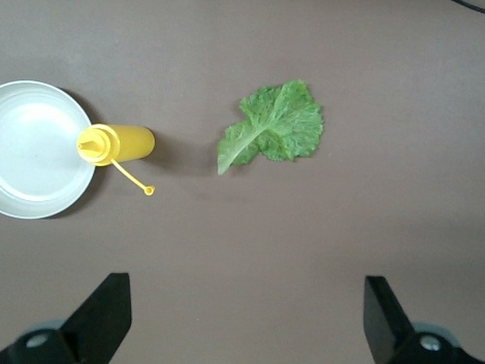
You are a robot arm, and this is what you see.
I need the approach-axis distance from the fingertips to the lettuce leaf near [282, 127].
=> In the pointing direction, the distance still to close between the jaws and the lettuce leaf near [282, 127] is 41.3 centimeters.
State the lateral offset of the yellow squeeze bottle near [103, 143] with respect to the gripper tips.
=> The side-to-side move that centers the gripper on the yellow squeeze bottle near [103, 143] is 17.8 centimeters to the left.
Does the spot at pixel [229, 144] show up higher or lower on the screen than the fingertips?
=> The spot at pixel [229, 144] is higher in the picture.
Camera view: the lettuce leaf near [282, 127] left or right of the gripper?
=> To bring the tool in line with the lettuce leaf near [282, 127], nudge it right.
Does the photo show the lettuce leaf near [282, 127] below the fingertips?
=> No.
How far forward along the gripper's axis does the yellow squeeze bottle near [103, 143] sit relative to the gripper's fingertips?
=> In the pointing direction, the distance still to close between the jaws and the yellow squeeze bottle near [103, 143] is 28.1 centimeters.
